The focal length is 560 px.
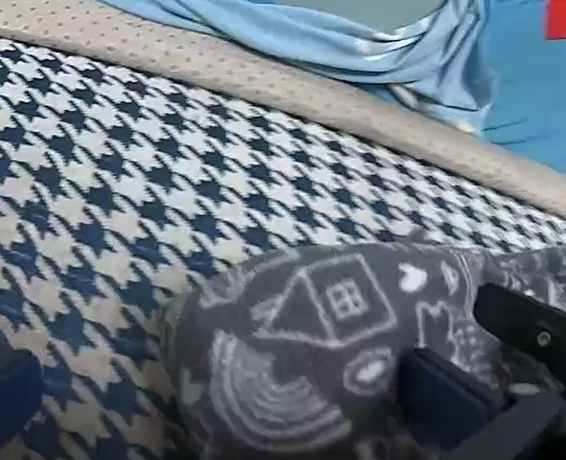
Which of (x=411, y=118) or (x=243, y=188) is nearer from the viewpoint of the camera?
(x=243, y=188)

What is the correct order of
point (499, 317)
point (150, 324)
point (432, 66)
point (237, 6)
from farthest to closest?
point (432, 66)
point (237, 6)
point (150, 324)
point (499, 317)

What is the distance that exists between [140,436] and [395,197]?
207mm

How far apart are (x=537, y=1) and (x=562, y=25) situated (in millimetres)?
32

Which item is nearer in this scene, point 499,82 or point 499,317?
point 499,317

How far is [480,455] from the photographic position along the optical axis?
78mm

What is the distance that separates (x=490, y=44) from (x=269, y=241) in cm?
23.8

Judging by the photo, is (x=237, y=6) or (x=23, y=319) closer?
(x=23, y=319)

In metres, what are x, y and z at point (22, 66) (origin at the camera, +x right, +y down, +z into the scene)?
(-0.140, -0.090, 0.272)

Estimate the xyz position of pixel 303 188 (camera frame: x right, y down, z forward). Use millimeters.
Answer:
(11, -22, 298)

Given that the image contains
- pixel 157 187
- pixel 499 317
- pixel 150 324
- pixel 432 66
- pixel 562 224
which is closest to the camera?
pixel 499 317

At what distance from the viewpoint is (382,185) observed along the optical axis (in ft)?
1.082

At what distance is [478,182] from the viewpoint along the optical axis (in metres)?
0.393

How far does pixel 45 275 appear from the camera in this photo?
0.670 feet

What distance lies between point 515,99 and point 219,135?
0.802 ft

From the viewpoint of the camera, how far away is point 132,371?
19.8 centimetres

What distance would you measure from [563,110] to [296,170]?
25.8 cm

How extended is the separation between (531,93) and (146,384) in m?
0.359

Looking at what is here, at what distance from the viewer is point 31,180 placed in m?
0.225

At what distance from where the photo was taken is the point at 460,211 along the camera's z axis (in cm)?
35.2

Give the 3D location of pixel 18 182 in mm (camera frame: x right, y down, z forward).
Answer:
(-113, -21, 222)

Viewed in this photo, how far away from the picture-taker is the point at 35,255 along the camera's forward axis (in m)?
0.206

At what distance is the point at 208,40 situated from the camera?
0.322 meters
